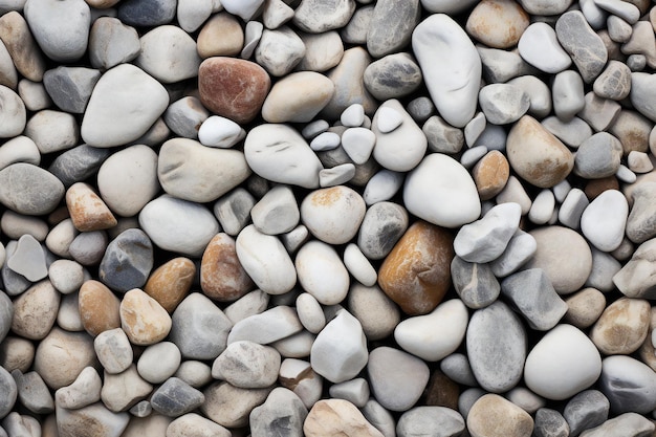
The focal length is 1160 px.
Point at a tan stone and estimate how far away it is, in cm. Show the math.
Position in the image: (418, 268)
Edges: (403, 311), (433, 225)
Span in the image = √((433 − 403)² + (311 − 225)²) = 91 px
True span ≈ 5.0 cm
Distance from the camera = focal length × true span / span in the image = 1160 × 5.0 / 91 = 63.7 cm
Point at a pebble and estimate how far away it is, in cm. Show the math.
Position in the image: (443, 70)
Edges: (433, 15), (465, 124)
Span in the image = √((465 − 433)² + (124 − 15)²) = 114 px
True span ≈ 6.4 cm
Distance from the camera = focal length × true span / span in the image = 1160 × 6.4 / 114 = 65.1 cm
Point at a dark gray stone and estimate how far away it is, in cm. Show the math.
Position in the image: (497, 347)
Edges: (494, 303), (500, 392)
Span in the image = √((500 − 494)² + (392 − 303)²) = 89 px
True span ≈ 4.9 cm
Distance from the camera = focal length × true span / span in the image = 1160 × 4.9 / 89 = 63.9 cm
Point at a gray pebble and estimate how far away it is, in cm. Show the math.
Position in the image: (199, 328)
Edges: (191, 293), (208, 358)
Span in the image = √((208 − 191)² + (358 − 293)²) = 67 px
True span ≈ 3.8 cm
Distance from the camera = focal length × true span / span in the image = 1160 × 3.8 / 67 = 65.8 cm
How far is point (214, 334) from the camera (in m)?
0.652
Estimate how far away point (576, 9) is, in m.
0.670
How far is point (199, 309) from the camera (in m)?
0.654
